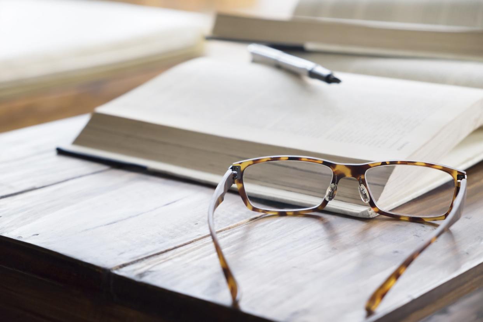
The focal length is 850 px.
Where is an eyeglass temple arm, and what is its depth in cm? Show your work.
Location: (419, 250)
Edge pixels: (366, 311), (465, 179)
Size in the image = sqrt((465 - 366)^2 + (311 - 179)^2) = 165 px
Physical size ≈ 8.4 cm
Depth = focal length * physical size / size in the image = 850 * 8.4 / 165 = 43.3 cm
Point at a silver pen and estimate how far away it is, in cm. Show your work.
Location: (291, 63)
Edge pixels: (248, 48), (340, 80)
Size in the image = sqrt((340 - 248)^2 + (80 - 48)^2) = 97 px
Physical size ≈ 8.2 cm
Depth = focal length * physical size / size in the image = 850 * 8.2 / 97 = 71.9 cm
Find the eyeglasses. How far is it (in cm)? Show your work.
Location: (326, 176)
Edge pixels: (214, 196), (465, 198)
Size in the image = sqrt((465 - 214)^2 + (198 - 196)^2) = 251 px
Physical size ≈ 16.1 cm
Depth = focal length * physical size / size in the image = 850 * 16.1 / 251 = 54.5 cm
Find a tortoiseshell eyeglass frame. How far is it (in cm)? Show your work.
Location: (339, 175)
Edge pixels: (208, 209), (461, 211)
Size in the image = sqrt((461 - 208)^2 + (211 - 209)^2) = 253 px
Physical size ≈ 15.5 cm
Depth = focal length * physical size / size in the image = 850 * 15.5 / 253 = 52.1 cm
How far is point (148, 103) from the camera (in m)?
0.685
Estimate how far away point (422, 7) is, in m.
0.816
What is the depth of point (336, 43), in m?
0.825
